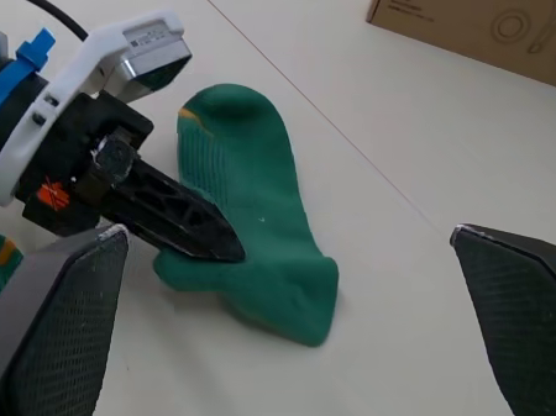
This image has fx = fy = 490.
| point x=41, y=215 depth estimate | 20.8 cm |
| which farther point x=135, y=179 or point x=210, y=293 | Point x=210, y=293 |
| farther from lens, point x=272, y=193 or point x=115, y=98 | Point x=272, y=193 |
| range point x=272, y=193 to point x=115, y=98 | 12.8 cm |
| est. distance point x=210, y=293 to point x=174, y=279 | 3.0 cm |
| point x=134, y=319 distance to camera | 23.8 cm |
